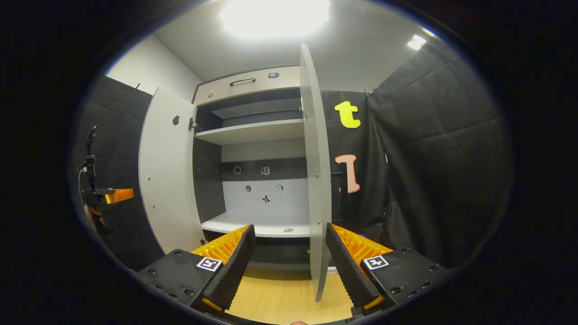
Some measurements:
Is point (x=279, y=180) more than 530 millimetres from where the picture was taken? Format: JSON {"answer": true}
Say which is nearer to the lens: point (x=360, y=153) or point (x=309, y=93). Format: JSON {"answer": "point (x=309, y=93)"}
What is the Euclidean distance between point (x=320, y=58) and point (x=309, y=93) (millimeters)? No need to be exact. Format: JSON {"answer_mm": 1503}
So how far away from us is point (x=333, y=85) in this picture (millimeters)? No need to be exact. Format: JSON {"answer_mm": 1135}
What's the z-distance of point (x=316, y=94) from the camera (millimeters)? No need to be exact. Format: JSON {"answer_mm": 213}
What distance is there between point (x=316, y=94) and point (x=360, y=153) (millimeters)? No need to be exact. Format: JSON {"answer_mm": 911}
